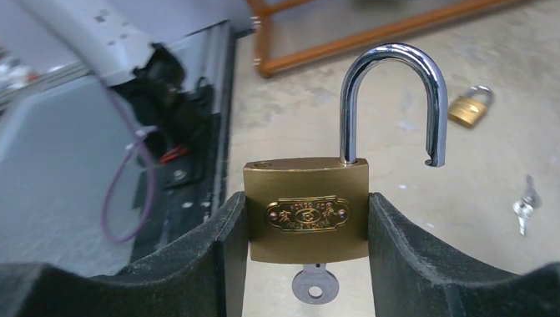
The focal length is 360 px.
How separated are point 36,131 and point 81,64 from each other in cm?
20.7

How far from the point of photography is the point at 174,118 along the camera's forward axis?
53.0 centimetres

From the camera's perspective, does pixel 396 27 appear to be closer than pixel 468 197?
No

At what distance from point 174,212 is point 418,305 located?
0.474m

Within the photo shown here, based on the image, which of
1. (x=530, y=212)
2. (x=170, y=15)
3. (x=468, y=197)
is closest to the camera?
(x=530, y=212)

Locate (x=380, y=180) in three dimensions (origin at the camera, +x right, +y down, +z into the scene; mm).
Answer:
(116, 26, 411)

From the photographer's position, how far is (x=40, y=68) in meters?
0.968

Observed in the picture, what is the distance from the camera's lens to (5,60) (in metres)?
1.188

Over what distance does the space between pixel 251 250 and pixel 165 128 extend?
428mm

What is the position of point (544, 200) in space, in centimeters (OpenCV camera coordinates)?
(25.5, 4.1, 32.4)

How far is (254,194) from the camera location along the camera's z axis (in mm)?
137

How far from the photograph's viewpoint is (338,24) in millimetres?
600

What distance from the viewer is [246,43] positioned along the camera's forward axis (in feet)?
2.273

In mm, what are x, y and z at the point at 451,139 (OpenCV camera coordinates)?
(199, -22, 403)

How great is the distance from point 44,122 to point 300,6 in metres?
0.590

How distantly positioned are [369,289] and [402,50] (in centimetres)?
28.6

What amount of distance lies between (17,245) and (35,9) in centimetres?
38.8

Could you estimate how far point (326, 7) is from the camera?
639mm

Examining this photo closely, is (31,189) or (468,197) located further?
(31,189)

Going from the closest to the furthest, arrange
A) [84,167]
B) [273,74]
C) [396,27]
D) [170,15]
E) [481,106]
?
1. [481,106]
2. [396,27]
3. [273,74]
4. [84,167]
5. [170,15]

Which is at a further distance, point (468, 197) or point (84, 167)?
point (84, 167)

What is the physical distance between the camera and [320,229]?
0.452 ft

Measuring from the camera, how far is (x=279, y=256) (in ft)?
0.465
